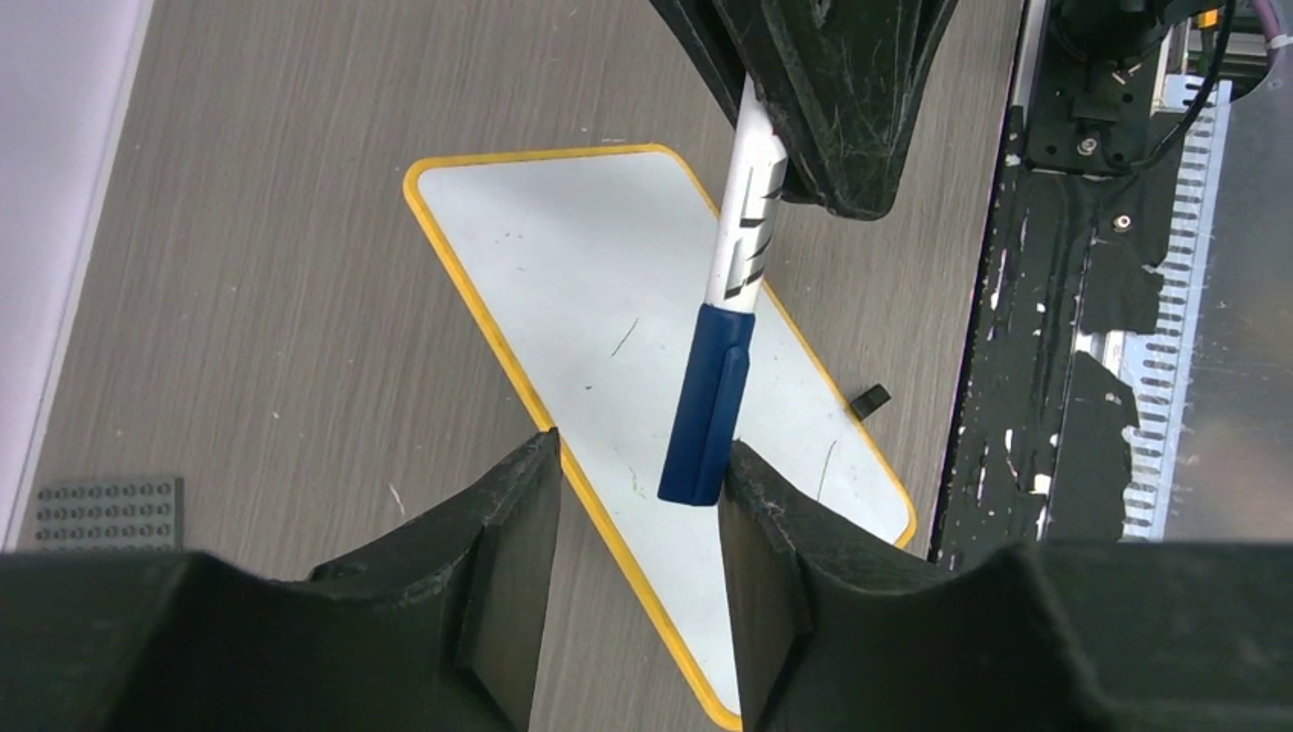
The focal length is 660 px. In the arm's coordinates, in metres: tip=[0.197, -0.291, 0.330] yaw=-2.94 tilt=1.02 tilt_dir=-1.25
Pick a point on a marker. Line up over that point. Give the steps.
Marker: at (702, 435)
Where the gripper would land: (726, 457)
Error right in the image ≈ 0.018 m, after correcting for the viewing angle (in raw pixels, the point is left of the landing spot)
Error up in the image ≈ 0.001 m
Image right, in the arm's axes = (cos(yaw), sin(yaw)) = (cos(-2.94), sin(-2.94)) = (-0.980, -0.200)
Image up, in the arm's axes = (-sin(yaw), cos(yaw)) = (0.200, -0.980)
Move = error right * image right + error up * image up = 0.018 * (-0.980, -0.200) + 0.001 * (0.200, -0.980) = (-0.017, -0.005) m
Goal = tip + move = (0.197, -0.291) + (-0.017, -0.005) = (0.180, -0.296) m
Distance to move = sqrt((-0.017)^2 + (-0.005)^2) = 0.018 m
Lined up already (within 0.02 m)? 0.018 < 0.02, so yes
